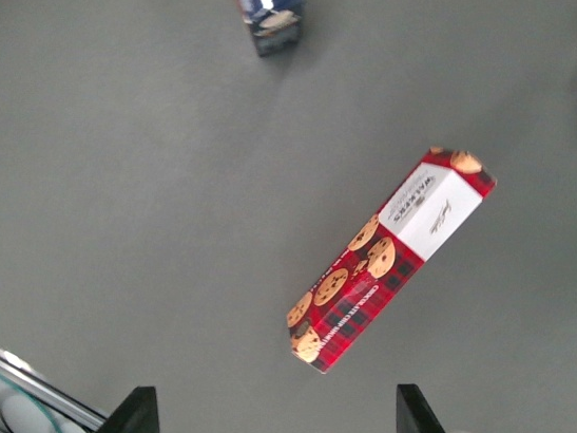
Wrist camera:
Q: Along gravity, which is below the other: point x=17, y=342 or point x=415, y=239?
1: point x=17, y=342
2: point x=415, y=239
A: 1: point x=17, y=342
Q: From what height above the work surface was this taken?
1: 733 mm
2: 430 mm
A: 2: 430 mm
